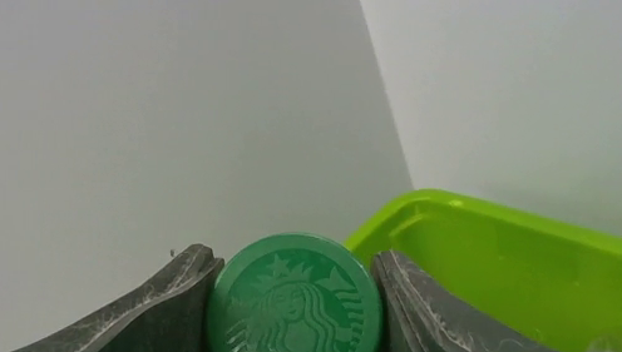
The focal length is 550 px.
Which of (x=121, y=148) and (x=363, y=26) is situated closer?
(x=121, y=148)

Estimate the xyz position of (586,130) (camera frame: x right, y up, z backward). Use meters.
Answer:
(0.242, 0.040, -0.480)

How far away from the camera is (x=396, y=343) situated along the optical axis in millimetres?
105

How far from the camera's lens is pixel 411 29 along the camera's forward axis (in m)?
0.60

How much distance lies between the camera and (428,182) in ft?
2.35

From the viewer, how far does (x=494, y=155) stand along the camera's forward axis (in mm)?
593

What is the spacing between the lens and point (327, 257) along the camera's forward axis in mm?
116

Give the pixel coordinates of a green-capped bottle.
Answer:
(294, 317)

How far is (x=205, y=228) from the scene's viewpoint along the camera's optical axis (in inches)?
23.01

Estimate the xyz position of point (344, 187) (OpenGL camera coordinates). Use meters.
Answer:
(0.041, -0.014, -0.674)

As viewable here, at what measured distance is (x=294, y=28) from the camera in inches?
22.89

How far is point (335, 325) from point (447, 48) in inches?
19.98

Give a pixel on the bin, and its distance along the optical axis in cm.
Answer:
(529, 267), 49.3 cm

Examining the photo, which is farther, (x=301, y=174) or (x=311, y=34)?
(x=301, y=174)

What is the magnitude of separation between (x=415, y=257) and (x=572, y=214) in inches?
6.39

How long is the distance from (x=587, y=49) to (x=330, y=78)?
0.892ft

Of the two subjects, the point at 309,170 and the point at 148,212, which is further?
the point at 309,170

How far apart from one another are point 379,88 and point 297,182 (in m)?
0.15

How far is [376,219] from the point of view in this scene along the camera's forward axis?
0.56 meters
